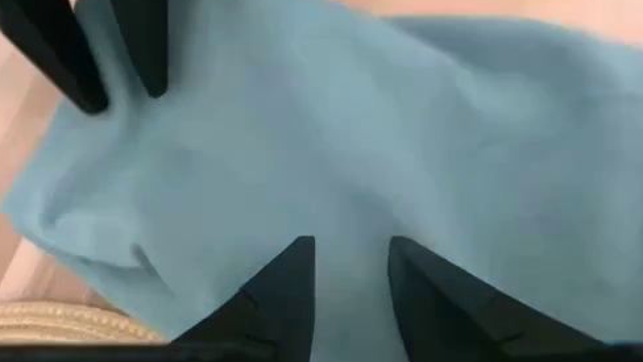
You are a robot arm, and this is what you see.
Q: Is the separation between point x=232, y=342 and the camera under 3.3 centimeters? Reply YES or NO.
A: NO.
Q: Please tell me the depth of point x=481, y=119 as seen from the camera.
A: 13.0 centimeters.
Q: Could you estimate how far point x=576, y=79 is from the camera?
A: 12.5 centimeters.
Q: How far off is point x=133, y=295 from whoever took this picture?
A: 14.7 centimeters.
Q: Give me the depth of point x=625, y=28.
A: 14.1 centimeters.
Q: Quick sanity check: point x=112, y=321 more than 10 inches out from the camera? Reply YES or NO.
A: NO.
